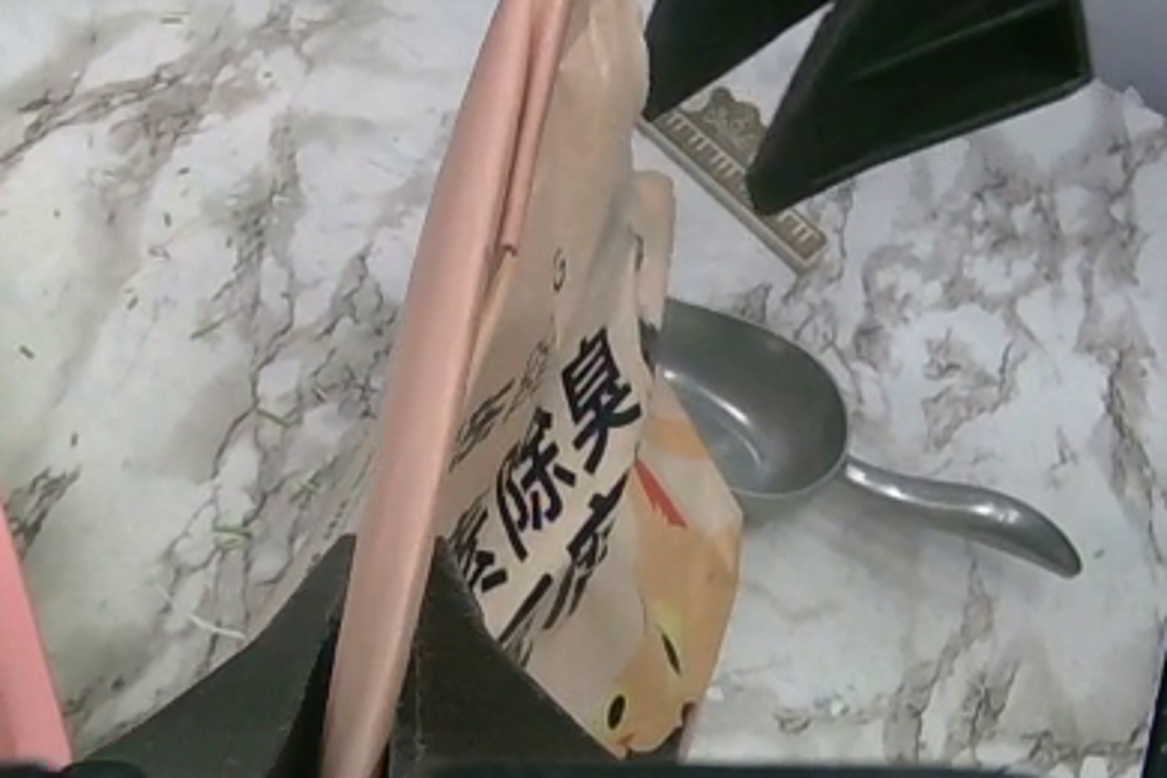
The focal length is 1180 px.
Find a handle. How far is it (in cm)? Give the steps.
Pixel: (973, 513)
Edges: (845, 465), (1078, 552)
Apparent span = sqrt((1078 - 845)^2 + (552 - 465)^2) = 249 px
True span: about 8.6 cm
Depth = focal length * true span / apparent span = 1180 * 8.6 / 249 = 40.8 cm
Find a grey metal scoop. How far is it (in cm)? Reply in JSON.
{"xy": [767, 408], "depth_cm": 46.6}
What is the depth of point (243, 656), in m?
0.102
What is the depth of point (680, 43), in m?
0.345
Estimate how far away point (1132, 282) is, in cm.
58.2
